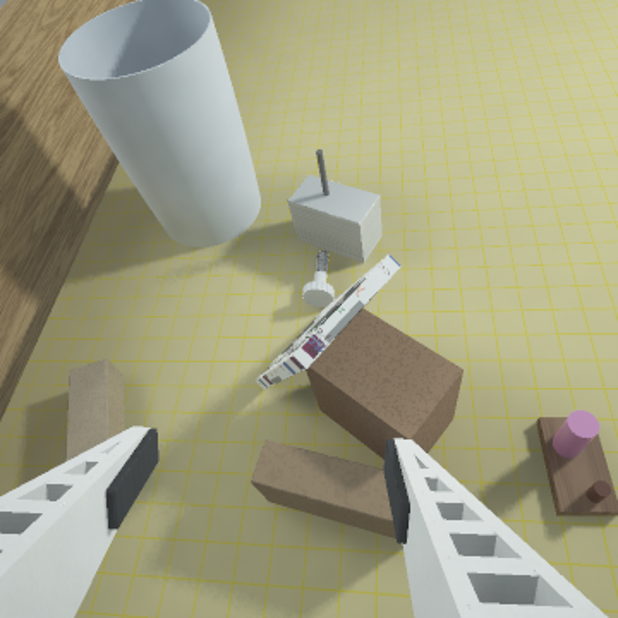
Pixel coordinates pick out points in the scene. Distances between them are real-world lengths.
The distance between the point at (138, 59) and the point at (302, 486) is 41.5 cm.
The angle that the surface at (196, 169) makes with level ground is 88 deg.
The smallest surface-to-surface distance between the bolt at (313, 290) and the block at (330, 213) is 1.3 cm.
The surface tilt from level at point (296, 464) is 0 deg.
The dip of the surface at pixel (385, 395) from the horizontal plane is 0 deg.
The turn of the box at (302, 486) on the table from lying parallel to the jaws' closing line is 14 deg.
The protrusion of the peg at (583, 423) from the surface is 4.0 cm.
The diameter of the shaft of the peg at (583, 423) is 1.9 cm.
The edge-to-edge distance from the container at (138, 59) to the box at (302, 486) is 24.4 cm.
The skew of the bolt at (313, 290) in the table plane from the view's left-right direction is 84 deg.
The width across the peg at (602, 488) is 1.0 cm.
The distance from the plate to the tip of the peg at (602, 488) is 1.7 cm.
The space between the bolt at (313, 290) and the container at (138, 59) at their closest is 9.6 cm.
